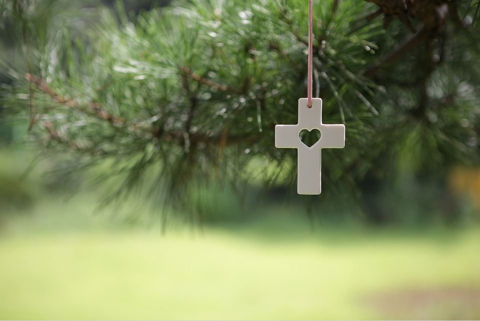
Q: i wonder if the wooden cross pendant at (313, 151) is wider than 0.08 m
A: no
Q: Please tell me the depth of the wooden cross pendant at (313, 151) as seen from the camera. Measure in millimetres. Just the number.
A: 591
